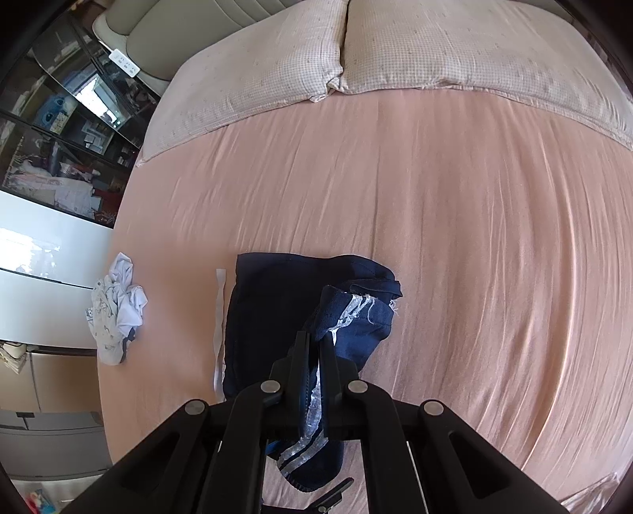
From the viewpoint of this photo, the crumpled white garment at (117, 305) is 0.424 metres away.
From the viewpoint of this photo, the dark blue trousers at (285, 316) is 0.292 metres away.
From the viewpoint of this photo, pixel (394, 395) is 0.238 metres away.
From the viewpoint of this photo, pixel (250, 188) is 0.367 metres away.
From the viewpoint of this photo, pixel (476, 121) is 0.239 metres away.
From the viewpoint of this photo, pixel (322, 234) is 0.301 metres away.
